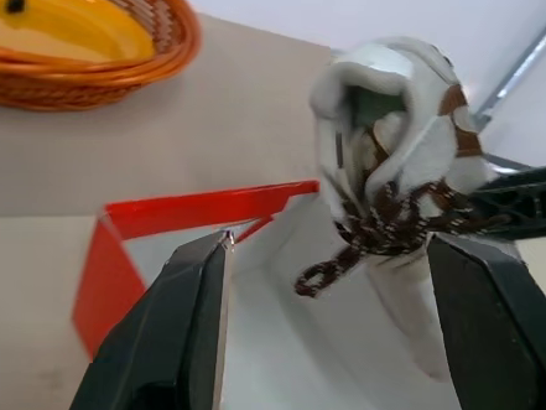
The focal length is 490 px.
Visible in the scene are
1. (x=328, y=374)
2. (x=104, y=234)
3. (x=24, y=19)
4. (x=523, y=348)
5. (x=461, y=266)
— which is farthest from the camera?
(x=24, y=19)

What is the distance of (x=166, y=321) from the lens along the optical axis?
0.07m

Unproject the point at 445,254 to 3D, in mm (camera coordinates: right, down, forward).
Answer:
(33, 10, 93)

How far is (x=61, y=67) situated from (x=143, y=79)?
60 mm

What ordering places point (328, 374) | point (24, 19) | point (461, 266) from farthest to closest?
point (24, 19) → point (328, 374) → point (461, 266)

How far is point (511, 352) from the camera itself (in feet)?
0.21

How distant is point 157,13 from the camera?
46.1 cm

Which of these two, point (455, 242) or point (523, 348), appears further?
point (455, 242)

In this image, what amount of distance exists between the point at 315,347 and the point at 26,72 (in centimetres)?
24.3

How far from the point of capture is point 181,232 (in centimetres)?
24.9

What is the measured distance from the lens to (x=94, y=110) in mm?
407

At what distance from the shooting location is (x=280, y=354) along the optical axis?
294 mm

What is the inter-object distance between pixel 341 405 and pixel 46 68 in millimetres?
268

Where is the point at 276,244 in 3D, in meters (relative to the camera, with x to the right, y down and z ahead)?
(0.002, 0.026, 0.326)

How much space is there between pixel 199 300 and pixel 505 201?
0.15 metres

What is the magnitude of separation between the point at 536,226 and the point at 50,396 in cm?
22.1

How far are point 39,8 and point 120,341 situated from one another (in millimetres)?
451

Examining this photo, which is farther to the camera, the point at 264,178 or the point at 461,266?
the point at 264,178

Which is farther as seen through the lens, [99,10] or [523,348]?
[99,10]

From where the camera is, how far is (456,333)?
0.276 feet

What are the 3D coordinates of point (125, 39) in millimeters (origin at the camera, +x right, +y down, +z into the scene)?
(-132, -149, 450)

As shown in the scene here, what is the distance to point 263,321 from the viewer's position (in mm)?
307

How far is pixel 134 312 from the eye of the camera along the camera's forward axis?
71 millimetres
